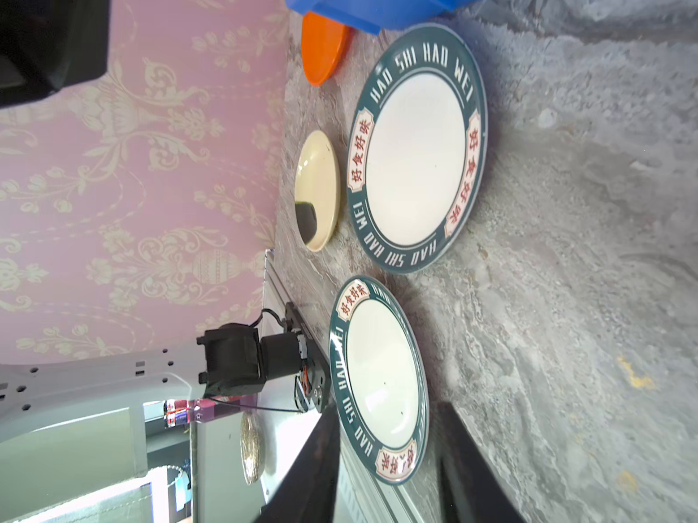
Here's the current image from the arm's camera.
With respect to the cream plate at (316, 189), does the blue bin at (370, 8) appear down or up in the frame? Up
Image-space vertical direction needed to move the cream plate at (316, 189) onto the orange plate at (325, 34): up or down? Up
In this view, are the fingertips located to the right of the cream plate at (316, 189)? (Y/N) Y
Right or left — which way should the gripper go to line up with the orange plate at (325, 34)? Left
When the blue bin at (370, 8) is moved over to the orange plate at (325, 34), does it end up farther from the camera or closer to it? Farther
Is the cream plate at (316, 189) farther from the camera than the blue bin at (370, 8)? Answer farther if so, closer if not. Farther
